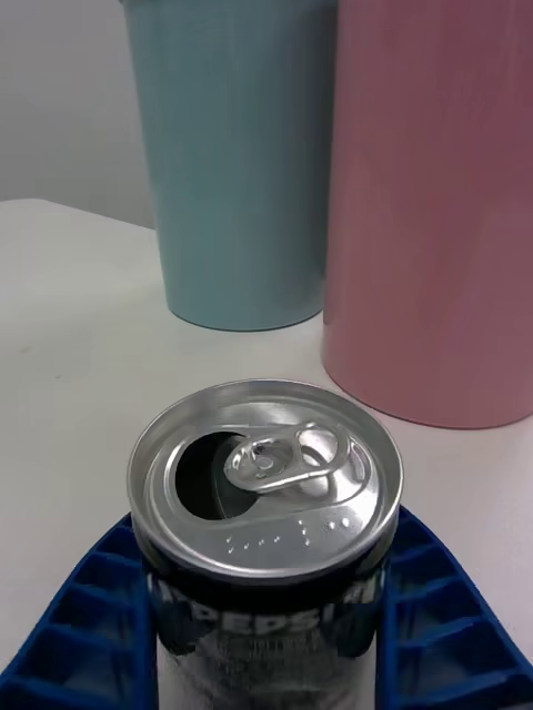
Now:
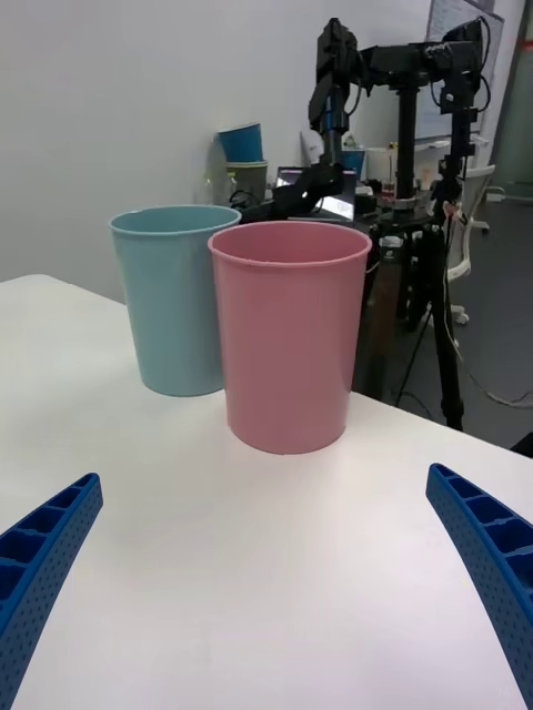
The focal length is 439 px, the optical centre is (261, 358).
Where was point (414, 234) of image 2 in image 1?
out of view
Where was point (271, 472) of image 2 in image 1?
[443, 462]
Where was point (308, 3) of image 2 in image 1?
out of view
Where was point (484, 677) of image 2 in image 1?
out of view
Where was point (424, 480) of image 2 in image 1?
out of view
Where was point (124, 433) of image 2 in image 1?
[143, 383]
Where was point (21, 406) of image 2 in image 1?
out of view
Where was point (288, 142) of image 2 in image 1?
hidden
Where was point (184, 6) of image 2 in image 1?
out of view
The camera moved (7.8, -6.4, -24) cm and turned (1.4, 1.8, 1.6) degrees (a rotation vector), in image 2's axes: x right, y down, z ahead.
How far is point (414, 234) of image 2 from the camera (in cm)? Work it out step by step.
In image 1: out of view, so can't triangulate
Depth by eye ~ 86.6 cm
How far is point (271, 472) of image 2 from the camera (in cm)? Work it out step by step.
In image 1: (443, 462)
Lens distortion: small
Without the rotation = (443, 462) rotated by (-1.4, -1.8, -1.6) degrees = (431, 467)
Shift in x = 431 - 271 = 160 px
Pixels from centre = 431 - 261 = 170 px
Depth = (focal length * move right - pixels from centre * move ahead) / shift = (439 * 7.8 - 170 * (-24)) / 160 = (3424.2 - (-4080)) / 160 = 7504.2 / 160 = 46.9 cm
